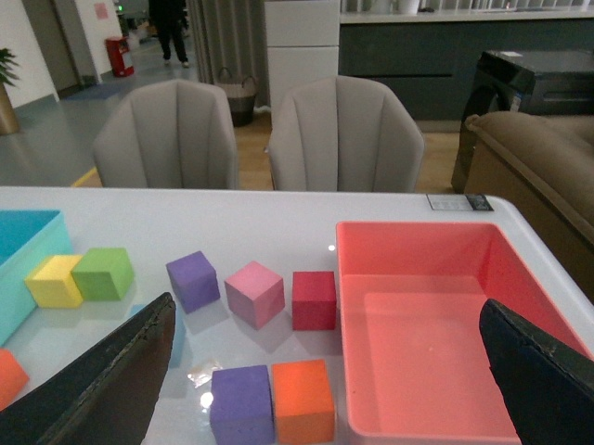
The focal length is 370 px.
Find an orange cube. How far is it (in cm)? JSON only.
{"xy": [303, 402], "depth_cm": 37.3}
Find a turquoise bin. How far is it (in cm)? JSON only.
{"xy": [46, 227], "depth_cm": 60.0}
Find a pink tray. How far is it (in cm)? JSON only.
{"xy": [418, 280], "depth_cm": 61.6}
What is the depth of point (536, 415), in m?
0.079
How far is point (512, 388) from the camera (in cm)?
8.6
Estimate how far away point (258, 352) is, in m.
0.512
